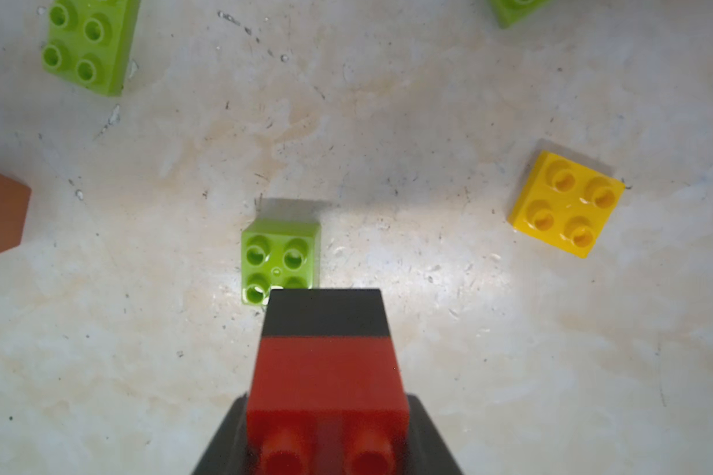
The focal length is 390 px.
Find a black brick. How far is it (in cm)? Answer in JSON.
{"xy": [324, 310], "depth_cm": 9.6}
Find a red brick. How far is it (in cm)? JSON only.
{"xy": [324, 379], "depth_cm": 7.7}
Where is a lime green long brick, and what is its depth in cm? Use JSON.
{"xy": [98, 0], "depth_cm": 16.0}
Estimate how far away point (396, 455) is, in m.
0.074
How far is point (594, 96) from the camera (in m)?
0.156
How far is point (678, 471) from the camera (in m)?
0.183
